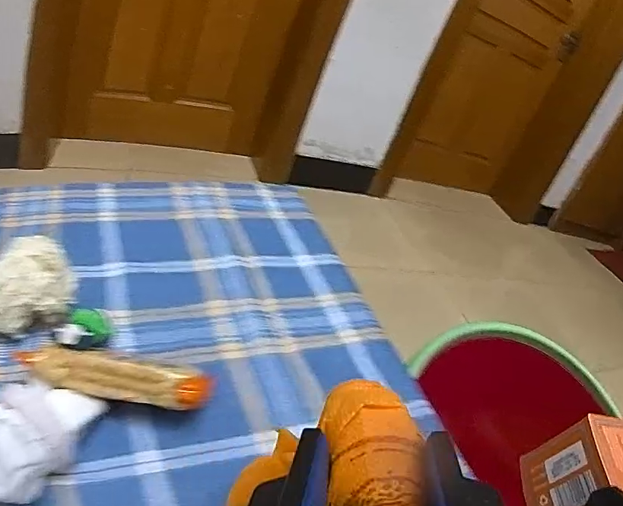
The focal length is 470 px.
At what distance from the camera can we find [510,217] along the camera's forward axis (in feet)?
7.403

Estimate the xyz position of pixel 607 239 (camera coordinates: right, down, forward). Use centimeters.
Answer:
(185.9, -14.6, 255.1)

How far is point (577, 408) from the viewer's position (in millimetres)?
395

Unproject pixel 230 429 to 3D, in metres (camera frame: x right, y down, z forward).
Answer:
(-0.046, 0.094, 0.240)

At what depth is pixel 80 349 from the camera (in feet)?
0.751

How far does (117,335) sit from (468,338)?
0.296 m

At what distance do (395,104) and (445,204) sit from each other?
24.07 inches

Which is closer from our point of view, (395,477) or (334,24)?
(395,477)

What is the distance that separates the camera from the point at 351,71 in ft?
5.046

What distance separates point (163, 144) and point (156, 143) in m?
0.028

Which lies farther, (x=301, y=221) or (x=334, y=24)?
(x=334, y=24)

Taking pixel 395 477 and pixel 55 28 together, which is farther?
pixel 55 28

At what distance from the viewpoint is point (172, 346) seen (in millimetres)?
275

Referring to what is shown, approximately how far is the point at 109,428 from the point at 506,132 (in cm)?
234.4

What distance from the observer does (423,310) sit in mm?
1375

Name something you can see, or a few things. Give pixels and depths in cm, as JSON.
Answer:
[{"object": "wrinkled orange peel", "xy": [376, 479], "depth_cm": 9.7}]

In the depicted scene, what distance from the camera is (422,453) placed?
0.106 m

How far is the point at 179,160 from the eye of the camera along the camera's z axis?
5.488 ft
